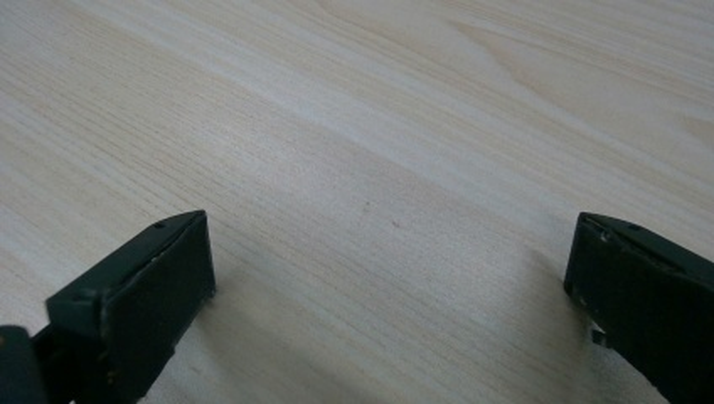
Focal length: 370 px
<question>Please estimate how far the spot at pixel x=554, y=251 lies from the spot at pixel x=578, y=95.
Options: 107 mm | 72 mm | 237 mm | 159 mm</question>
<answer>72 mm</answer>
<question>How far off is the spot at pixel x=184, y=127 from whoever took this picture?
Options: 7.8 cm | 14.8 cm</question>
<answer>14.8 cm</answer>
